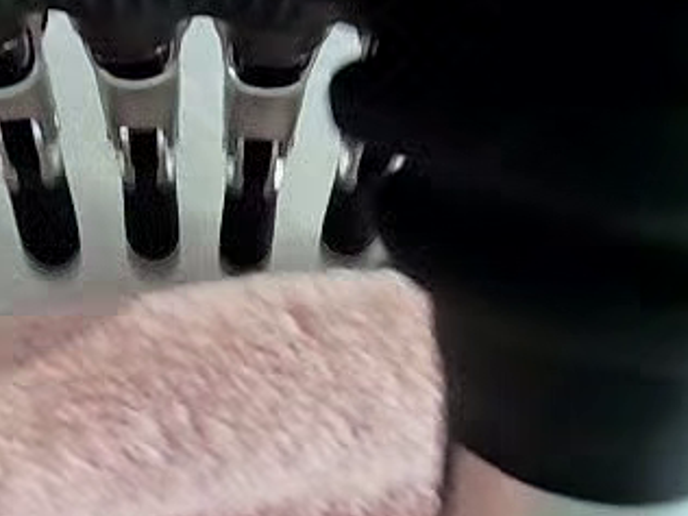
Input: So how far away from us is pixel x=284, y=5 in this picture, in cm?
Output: 7.4
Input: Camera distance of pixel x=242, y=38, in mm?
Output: 109
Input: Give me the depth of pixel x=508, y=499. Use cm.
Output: 7.4
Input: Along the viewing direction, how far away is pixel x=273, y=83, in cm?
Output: 12.3
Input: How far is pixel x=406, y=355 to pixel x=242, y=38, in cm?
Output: 5.4
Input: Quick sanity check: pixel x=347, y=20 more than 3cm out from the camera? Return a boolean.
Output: True
